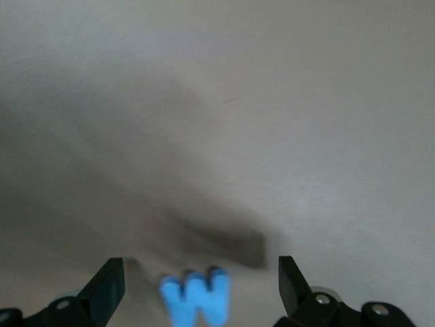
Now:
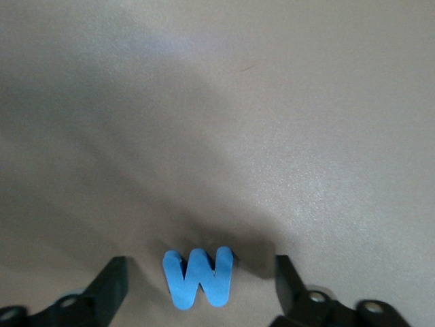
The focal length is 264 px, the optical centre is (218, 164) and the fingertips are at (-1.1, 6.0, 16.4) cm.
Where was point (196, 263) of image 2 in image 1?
[193, 288]
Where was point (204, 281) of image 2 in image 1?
[202, 303]
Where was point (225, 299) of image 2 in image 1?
[225, 318]
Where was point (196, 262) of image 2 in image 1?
[192, 286]
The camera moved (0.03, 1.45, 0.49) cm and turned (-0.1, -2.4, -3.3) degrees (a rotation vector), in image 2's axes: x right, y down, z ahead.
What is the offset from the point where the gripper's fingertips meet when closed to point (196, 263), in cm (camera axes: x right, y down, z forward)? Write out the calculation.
Same point in image 1: (193, 288)
Lens distortion: small
Without the rotation = (193, 288) rotated by (0.1, 2.4, 3.3) degrees = (197, 286)
Shift in y = 286 - 263 = 23 px
Pixels from centre = 286 - 164 = 122 px
Depth = (focal length * move down - pixels from centre * move ahead) / shift = (264 * 1.45 - 122 * 0.49) / 23 = (382.8 - 59.78) / 23 = 323.02 / 23 = 14.0 cm
Right of the camera = (x - centre x) * depth / focal length = (196 - 218) * 14.0 / 264 = -1.2 cm
Down from the camera = (y - centre y) * depth / focal length = (263 - 164) * 14.0 / 264 = 5.2 cm
Offset = (right, down, depth) - fingertips = (-1.2, 5.2, 14.0) - (-1.1, 6.0, 16.4) = (-0.1, -0.8, -2.4) cm
Is that point where the fingertips would close? yes
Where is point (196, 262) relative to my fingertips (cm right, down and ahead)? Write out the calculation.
Same point in image 1: (192, 286)
Lens distortion: small
Without the rotation = (192, 286) rotated by (0.1, 2.4, 3.3) degrees = (196, 284)
Shift in y = 284 - 262 = 22 px
Pixels from centre = 284 - 164 = 120 px
Depth = (focal length * move down - pixels from centre * move ahead) / shift = (264 * 1.45 - 120 * 0.49) / 22 = (382.8 - 58.8) / 22 = 324 / 22 = 14.7 cm
Right of the camera = (x - centre x) * depth / focal length = (196 - 218) * 14.7 / 264 = -1.2 cm
Down from the camera = (y - centre y) * depth / focal length = (262 - 164) * 14.7 / 264 = 5.5 cm
Offset = (right, down, depth) - fingertips = (-1.2, 5.5, 14.7) - (-1.1, 6.0, 16.4) = (-0.1, -0.5, -1.7) cm
Is that point where the fingertips would close? yes
